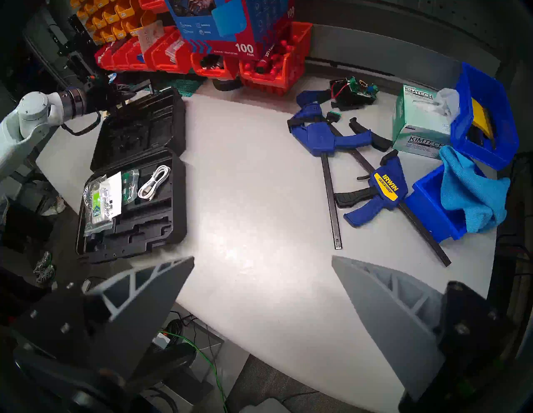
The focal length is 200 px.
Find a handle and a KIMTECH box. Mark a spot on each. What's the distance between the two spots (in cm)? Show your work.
Handle: at (363, 214), depth ≈ 34.3 cm
KIMTECH box: at (421, 131), depth ≈ 33.2 cm
Difference in the image plane ≈ 19.1 cm
Depth difference = 34.3 − 33.2 = 1.1 cm
Distance = √(difference in the image plane² + depth difference²) = √(19.1² + 1.1²) = 19.1 cm
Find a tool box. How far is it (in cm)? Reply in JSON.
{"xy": [143, 136], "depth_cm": 52.1}
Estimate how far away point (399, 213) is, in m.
0.34
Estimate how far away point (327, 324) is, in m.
0.30
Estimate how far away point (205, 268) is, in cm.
37.2
